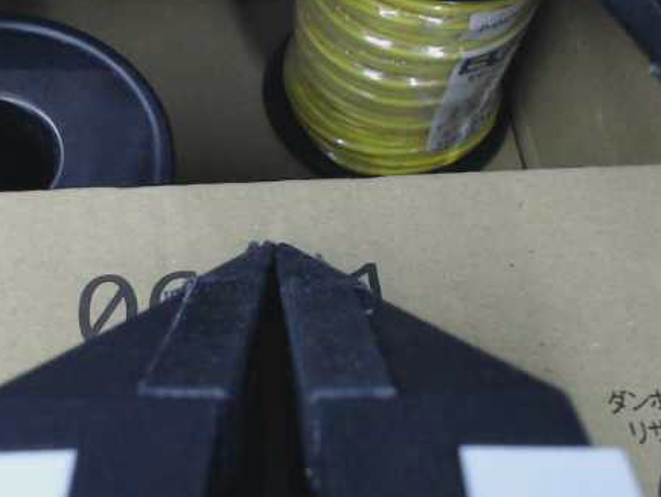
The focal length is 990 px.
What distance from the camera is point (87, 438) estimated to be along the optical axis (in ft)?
0.286

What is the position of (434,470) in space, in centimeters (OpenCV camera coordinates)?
(0.9, 1.8, 8.3)

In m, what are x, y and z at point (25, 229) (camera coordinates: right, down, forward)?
(-0.052, -0.003, 0.167)

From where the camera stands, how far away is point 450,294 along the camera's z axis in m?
0.178

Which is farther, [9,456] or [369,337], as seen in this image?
[369,337]

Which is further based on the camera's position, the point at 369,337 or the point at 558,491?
the point at 369,337

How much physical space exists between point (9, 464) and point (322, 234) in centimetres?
10.3

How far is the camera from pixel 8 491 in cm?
7.9

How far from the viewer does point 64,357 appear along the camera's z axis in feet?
0.350

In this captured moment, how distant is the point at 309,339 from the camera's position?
11.7cm

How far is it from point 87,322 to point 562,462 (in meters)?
0.097

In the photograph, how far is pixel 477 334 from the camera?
0.174 m

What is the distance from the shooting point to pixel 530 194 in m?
0.194

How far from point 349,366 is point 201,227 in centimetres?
7.5

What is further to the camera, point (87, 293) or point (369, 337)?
point (87, 293)

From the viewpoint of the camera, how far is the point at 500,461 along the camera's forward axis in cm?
8.4

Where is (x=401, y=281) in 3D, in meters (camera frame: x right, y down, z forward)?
(0.013, 0.006, 0.177)

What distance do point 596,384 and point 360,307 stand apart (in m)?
0.066

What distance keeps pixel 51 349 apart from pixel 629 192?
0.378 feet

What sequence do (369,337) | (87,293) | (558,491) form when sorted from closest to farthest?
(558,491), (369,337), (87,293)

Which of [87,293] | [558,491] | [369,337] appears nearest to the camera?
[558,491]

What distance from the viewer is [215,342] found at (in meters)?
0.116
